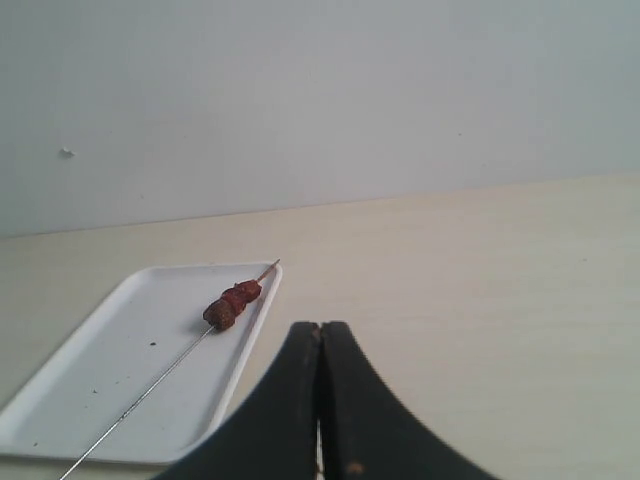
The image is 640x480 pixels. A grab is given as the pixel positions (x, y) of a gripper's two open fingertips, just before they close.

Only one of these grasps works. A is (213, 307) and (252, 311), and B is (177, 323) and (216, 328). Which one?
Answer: A

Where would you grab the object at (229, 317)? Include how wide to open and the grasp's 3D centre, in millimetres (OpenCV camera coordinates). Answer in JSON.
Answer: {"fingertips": [[209, 301], [264, 308]], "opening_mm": 65, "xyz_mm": [-83, 86, 499]}

